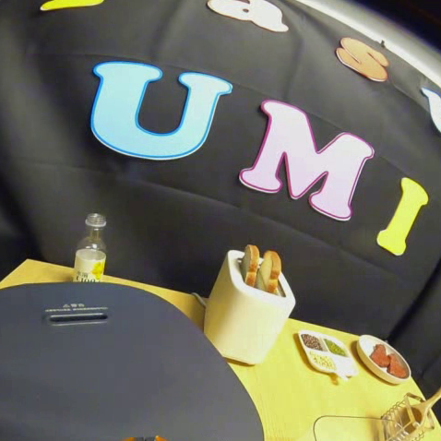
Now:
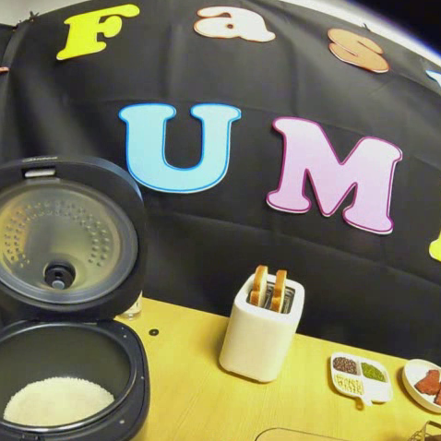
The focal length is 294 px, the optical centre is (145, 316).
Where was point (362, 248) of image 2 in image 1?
[320, 231]
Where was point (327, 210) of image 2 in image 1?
[295, 193]
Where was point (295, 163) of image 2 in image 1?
[275, 145]
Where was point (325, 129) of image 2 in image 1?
[310, 119]
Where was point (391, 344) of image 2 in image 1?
[334, 319]
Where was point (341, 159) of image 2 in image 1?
[319, 148]
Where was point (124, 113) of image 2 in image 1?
[100, 68]
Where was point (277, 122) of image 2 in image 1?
[266, 104]
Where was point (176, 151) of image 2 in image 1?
[152, 115]
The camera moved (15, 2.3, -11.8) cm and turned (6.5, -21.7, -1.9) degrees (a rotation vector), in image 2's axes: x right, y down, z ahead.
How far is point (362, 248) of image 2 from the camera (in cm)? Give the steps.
Same point in image 1: (320, 231)
Lens distortion: too large to triangulate
Estimated depth ≈ 58.3 cm
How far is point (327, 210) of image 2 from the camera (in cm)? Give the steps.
Same point in image 1: (295, 193)
Lens distortion: too large to triangulate
Estimated depth ≈ 58.2 cm
